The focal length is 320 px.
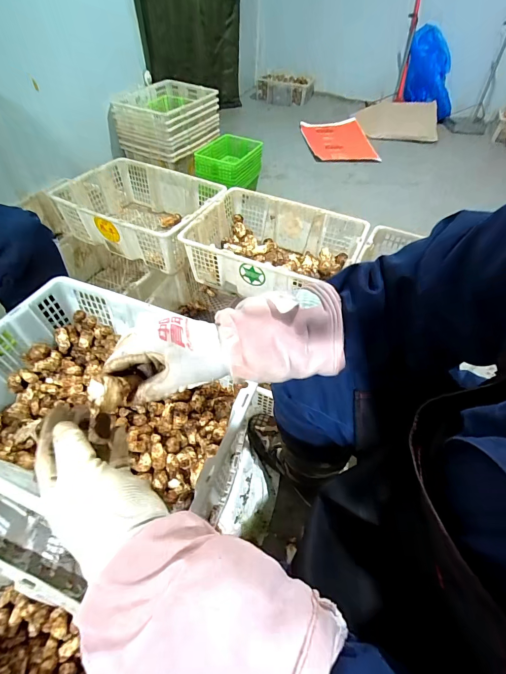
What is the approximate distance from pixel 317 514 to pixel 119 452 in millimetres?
224

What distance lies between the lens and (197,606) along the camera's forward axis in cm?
18.2

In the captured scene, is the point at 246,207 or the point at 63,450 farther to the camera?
the point at 246,207

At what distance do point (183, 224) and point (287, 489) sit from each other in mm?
784

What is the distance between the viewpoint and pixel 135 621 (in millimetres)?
189

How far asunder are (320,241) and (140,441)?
0.847m

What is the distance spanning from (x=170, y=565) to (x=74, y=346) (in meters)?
0.573

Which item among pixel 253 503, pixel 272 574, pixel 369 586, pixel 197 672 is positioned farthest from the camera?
pixel 253 503

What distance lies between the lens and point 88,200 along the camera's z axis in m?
1.186

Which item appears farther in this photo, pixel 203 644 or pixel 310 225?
pixel 310 225

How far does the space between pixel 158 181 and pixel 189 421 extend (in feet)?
3.263

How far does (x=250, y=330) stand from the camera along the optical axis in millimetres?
326

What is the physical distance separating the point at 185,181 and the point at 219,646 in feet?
4.097

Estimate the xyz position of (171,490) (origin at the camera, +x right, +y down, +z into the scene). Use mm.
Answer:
(-133, 251, 517)

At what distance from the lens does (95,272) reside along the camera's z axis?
1.298 meters

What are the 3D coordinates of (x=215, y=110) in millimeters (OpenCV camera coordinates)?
(-230, -1381, 1926)

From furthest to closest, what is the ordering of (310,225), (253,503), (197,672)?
(310,225) → (253,503) → (197,672)

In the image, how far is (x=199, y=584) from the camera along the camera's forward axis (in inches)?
7.56

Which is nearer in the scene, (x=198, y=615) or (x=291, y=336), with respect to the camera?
(x=198, y=615)

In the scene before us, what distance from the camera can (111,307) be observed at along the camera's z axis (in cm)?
63.1

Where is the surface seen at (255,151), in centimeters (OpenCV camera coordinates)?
(1.1, -92.2, 157.3)

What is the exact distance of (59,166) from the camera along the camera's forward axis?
1.523m

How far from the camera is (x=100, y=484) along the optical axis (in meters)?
0.238
